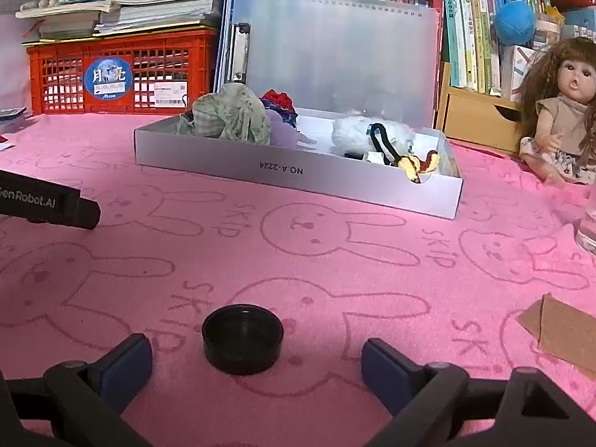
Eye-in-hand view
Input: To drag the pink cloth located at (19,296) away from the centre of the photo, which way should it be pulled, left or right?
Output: left
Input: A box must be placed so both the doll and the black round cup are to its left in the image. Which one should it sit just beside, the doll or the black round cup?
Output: the doll
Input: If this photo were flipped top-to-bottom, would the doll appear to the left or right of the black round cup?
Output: right
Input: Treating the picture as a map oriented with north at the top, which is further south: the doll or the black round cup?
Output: the black round cup
